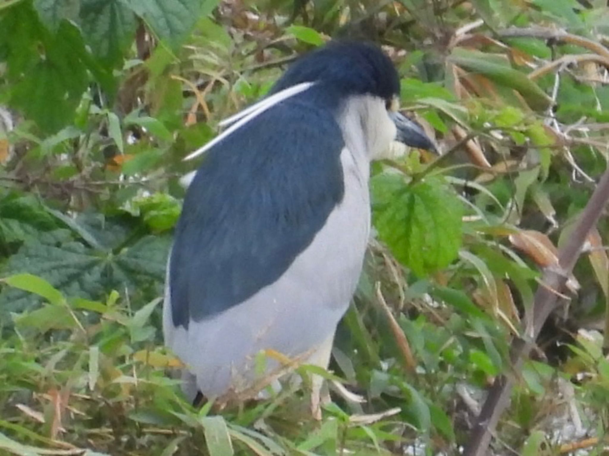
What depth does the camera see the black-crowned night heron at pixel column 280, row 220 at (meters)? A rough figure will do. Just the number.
1.9
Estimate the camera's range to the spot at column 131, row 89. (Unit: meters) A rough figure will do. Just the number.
2.2
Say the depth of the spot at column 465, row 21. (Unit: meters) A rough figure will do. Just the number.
2.1
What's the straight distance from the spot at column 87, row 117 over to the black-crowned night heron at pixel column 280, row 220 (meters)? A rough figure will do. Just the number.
0.3
